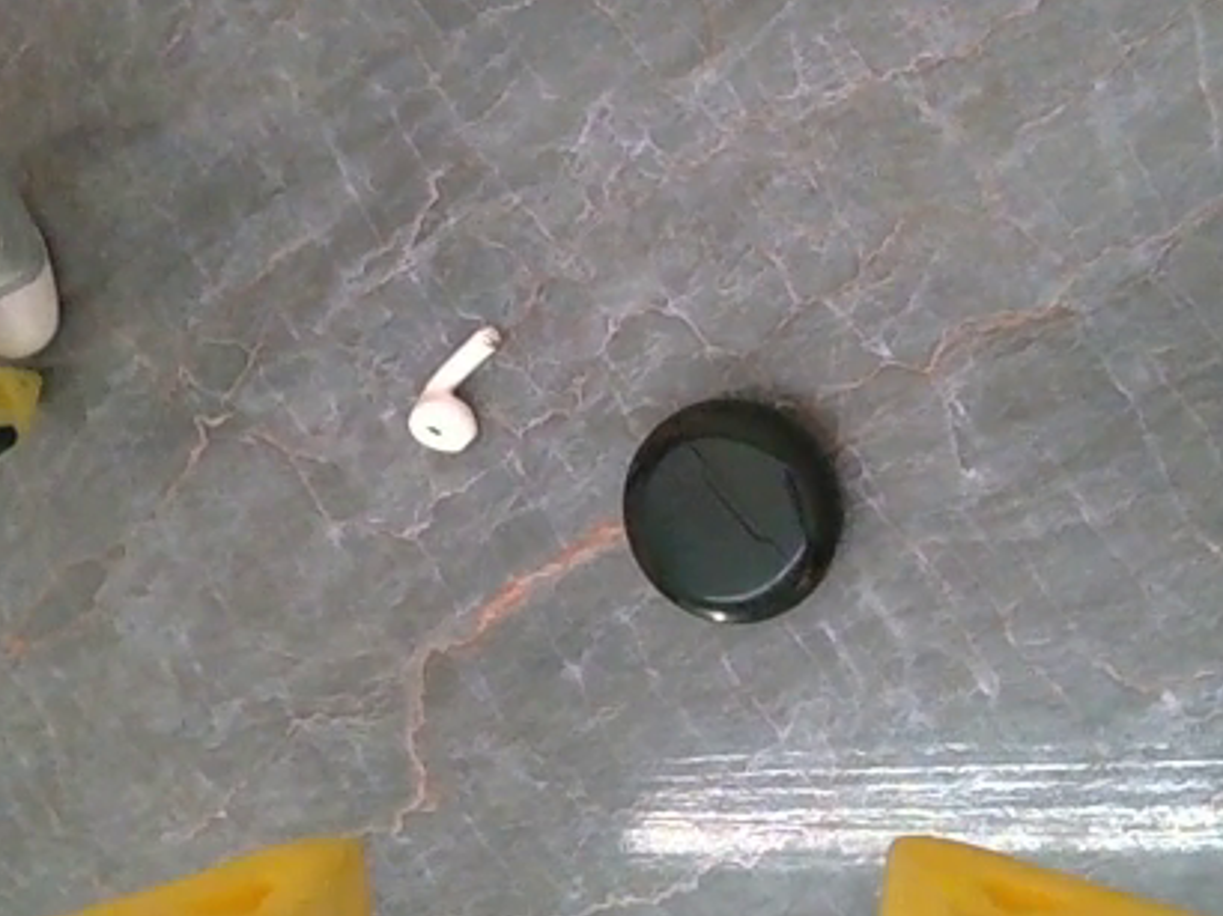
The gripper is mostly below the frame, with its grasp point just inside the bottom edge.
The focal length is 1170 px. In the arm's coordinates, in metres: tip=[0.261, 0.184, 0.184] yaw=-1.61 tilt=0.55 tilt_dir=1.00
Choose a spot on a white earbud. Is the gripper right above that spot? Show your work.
White earbud: at (439, 419)
Where the gripper would land: (1005, 490)
Error right in the picture ≈ -0.131 m
Error up in the picture ≈ 0.008 m
Picture right, in the arm's axes = (cos(yaw), sin(yaw)) = (cos(-1.61), sin(-1.61)) = (-0.039, -0.999)
Picture up, in the arm's axes = (-sin(yaw), cos(yaw)) = (0.999, -0.039)
Move = error right · picture right + error up · picture up = -0.131 · (-0.039, -0.999) + 0.008 · (0.999, -0.039) = (0.013, 0.131) m
Target = tip + move = (0.261, 0.184) + (0.013, 0.131) = (0.274, 0.315) m
Length of the move = √(0.013² + 0.131²) = 0.132 m
Lined up (within 0.02 m)? 0.132 ≥ 0.02, so no
